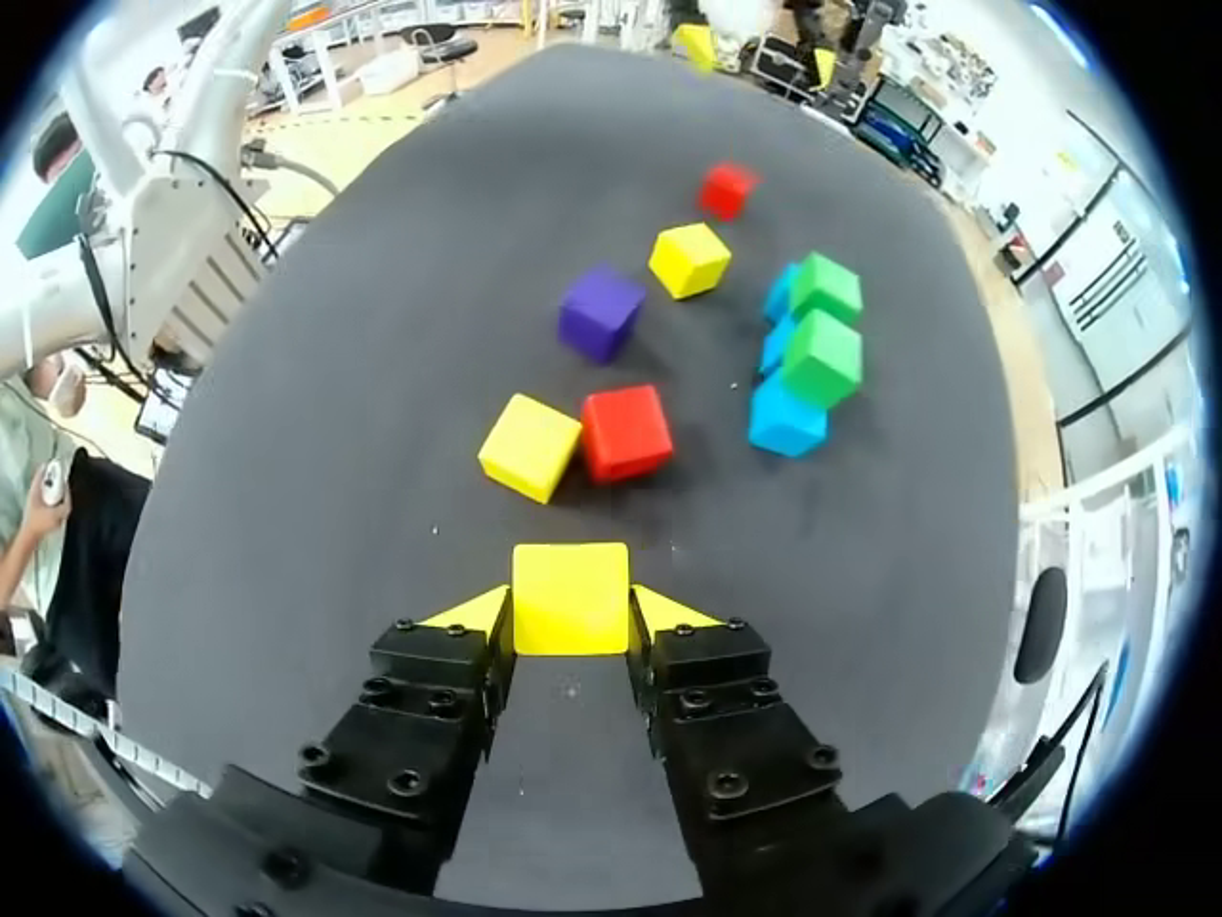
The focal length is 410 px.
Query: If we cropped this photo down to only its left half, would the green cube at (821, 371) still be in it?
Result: no
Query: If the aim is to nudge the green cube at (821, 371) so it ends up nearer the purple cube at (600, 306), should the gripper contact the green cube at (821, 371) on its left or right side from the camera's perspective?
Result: right
